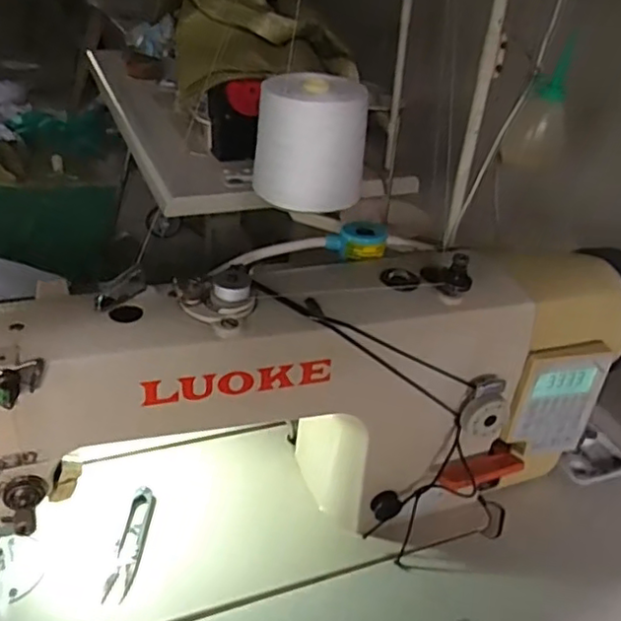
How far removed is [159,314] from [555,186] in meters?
0.839

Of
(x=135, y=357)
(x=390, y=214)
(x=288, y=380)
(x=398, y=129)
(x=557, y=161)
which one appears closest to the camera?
(x=135, y=357)

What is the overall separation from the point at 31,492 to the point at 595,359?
44.1cm

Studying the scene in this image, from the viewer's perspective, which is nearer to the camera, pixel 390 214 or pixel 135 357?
pixel 135 357

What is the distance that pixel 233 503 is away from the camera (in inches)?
22.88

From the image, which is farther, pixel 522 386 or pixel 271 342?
pixel 522 386

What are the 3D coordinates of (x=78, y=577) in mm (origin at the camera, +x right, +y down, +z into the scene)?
(-181, 208, 491)

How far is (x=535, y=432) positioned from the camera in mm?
550

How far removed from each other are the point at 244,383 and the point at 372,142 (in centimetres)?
109.9

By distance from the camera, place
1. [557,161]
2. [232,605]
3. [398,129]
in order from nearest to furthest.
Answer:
[232,605] → [557,161] → [398,129]

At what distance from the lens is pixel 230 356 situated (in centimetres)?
40.7

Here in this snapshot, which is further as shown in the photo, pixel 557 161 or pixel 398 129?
pixel 398 129

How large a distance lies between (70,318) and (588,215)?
90.0 cm

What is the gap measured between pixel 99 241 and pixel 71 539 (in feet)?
7.390

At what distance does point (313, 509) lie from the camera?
0.587m

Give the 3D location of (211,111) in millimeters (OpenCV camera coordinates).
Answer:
(-205, -412, 1309)

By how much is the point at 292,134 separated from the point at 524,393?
1.607 feet

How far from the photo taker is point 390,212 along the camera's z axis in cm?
91.4

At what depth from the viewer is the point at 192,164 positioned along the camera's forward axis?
1274 mm

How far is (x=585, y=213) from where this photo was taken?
104.1 centimetres

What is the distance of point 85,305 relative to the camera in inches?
16.06

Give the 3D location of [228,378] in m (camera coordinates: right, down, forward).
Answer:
(-0.054, 0.044, 0.412)

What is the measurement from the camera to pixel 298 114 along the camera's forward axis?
83.1 cm
